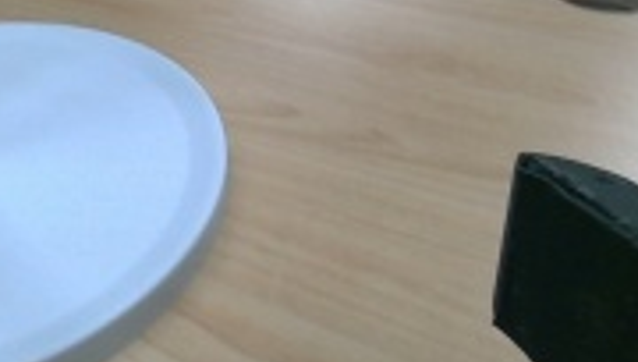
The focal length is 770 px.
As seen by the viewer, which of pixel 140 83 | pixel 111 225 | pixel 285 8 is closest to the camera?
pixel 111 225

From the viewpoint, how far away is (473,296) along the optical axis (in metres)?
0.234

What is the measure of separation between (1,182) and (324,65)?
0.480 feet

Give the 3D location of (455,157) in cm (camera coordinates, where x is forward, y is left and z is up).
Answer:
(28.5, -4.6, 0.8)

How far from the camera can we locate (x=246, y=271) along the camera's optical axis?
9.27 inches

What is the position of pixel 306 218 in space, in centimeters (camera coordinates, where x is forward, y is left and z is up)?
(25.6, 0.5, -1.2)

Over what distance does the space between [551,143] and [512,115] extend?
20mm

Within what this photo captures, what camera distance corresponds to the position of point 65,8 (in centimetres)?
36.9

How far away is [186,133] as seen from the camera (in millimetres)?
272

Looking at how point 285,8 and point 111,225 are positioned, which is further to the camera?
point 285,8

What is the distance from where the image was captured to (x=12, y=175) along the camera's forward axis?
250 millimetres

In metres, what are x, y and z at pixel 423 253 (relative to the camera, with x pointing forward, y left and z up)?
(0.247, -0.031, -0.022)

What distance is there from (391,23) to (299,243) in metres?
0.153

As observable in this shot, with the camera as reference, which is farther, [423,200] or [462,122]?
[462,122]

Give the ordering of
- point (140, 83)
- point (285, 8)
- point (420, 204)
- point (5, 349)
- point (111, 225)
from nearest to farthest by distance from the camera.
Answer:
point (5, 349)
point (111, 225)
point (420, 204)
point (140, 83)
point (285, 8)

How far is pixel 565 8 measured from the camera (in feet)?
1.247

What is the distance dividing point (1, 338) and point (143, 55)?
0.494 feet

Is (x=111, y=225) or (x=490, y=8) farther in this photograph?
(x=490, y=8)

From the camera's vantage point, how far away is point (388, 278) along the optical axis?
237mm

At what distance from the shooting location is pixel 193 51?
340mm

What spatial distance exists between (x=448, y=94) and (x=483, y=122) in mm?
22

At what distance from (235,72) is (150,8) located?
0.075 meters

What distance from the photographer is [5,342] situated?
7.64 inches
